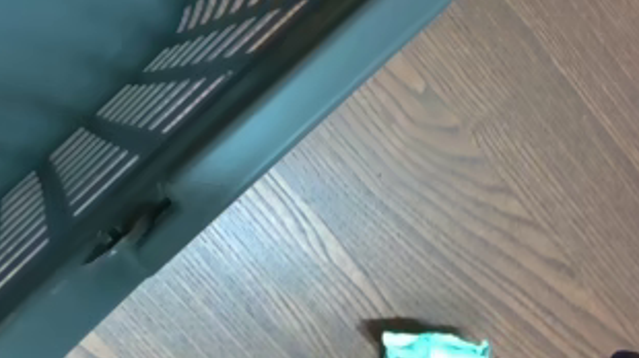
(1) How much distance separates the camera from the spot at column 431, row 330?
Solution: Somewhere near 20.0 inches.
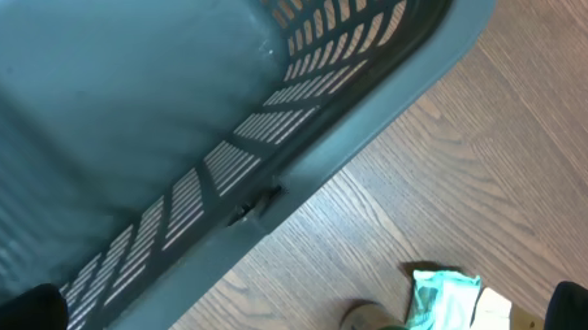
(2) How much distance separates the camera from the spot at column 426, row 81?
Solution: Somewhere near 6.8 inches.
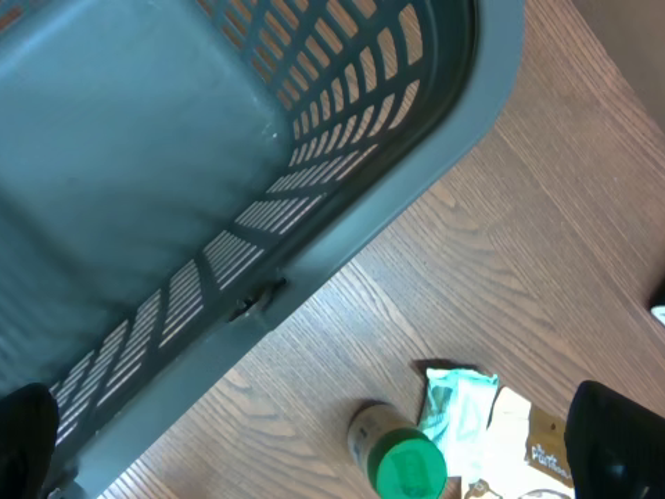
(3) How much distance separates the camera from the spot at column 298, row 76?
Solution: Somewhere near 13.4 inches.
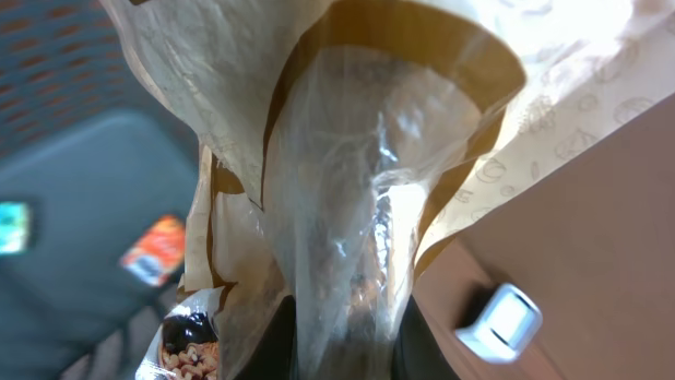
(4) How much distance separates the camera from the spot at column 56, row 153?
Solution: Somewhere near 16.8 inches.
